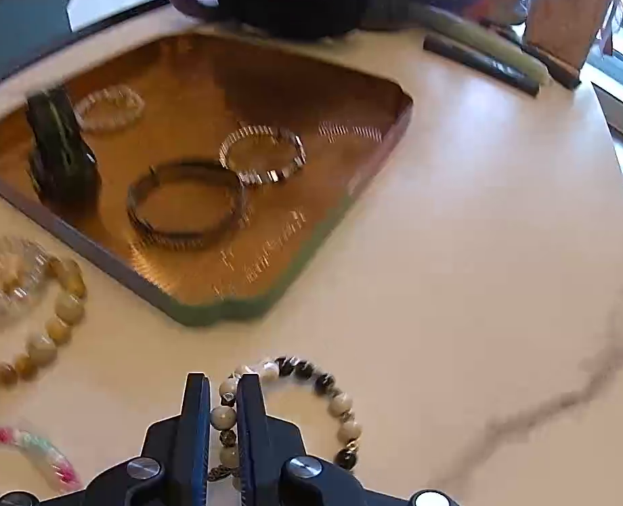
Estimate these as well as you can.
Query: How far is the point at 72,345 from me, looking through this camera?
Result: Maybe 156 millimetres.
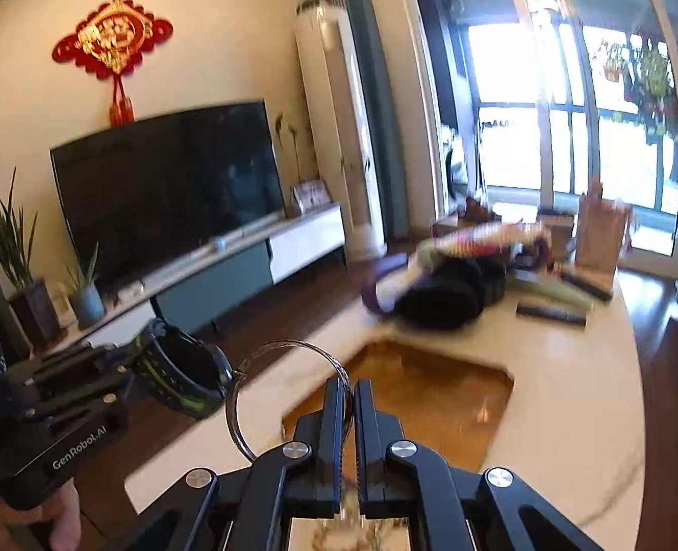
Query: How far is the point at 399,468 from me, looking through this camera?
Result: Maybe 67 millimetres.
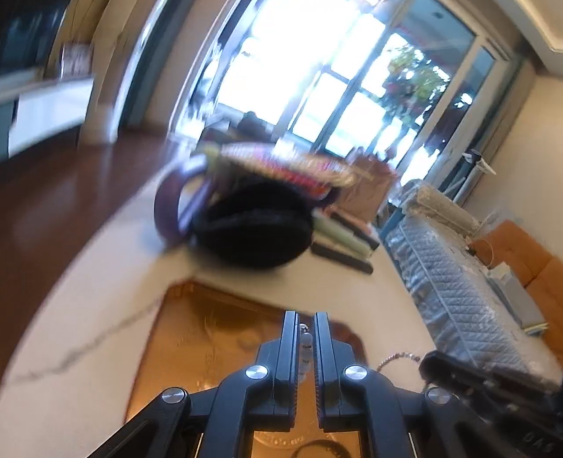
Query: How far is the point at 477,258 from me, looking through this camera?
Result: Maybe 1348 millimetres.
